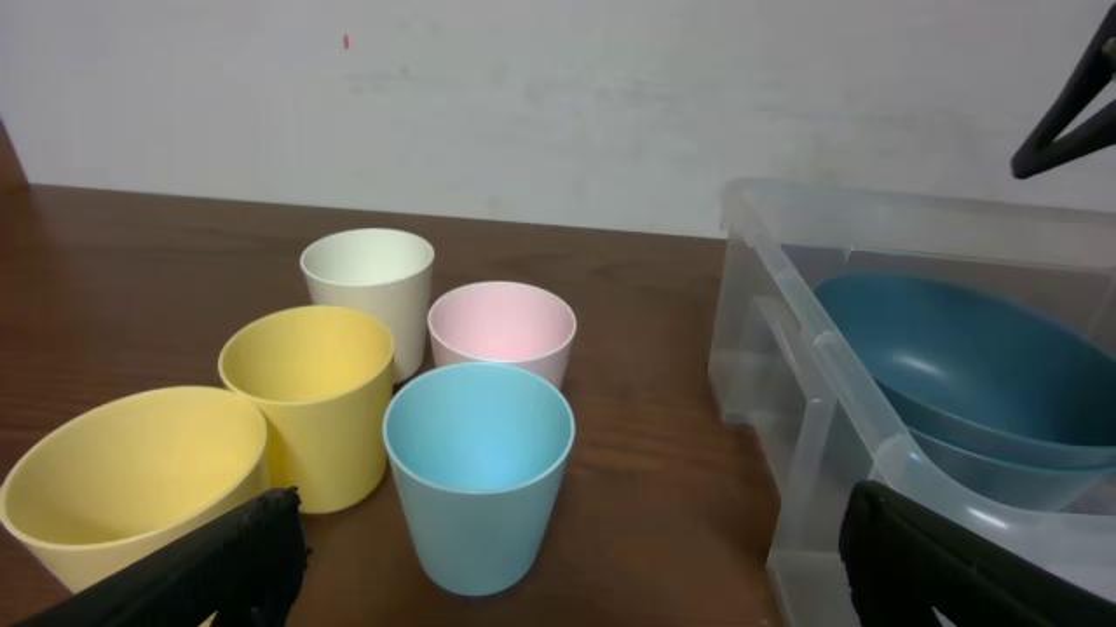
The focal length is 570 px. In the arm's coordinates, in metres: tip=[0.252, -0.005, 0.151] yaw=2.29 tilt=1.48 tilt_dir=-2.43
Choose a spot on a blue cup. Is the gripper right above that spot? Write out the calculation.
Blue cup: at (480, 471)
Spot straight below the gripper: below the picture
Gap right in the picture ≈ -0.026 m
Gap up in the picture ≈ 0.142 m
Picture right, in the arm's axes = (cos(yaw), sin(yaw)) = (cos(2.29), sin(2.29)) = (-0.659, 0.752)
Picture up, in the arm's axes = (-sin(yaw), cos(yaw)) = (-0.752, -0.659)
Move = gap right × picture right + gap up × picture up = -0.026 × (-0.659, 0.752) + 0.142 × (-0.752, -0.659) = (-0.090, -0.113) m
New position = tip + move = (0.252, -0.005) + (-0.090, -0.113) = (0.162, -0.118) m
Distance to move = √((-0.090)² + (-0.113)²) = 0.144 m
Lined up (within 0.02 m)? 0.144 ≥ 0.02, so no
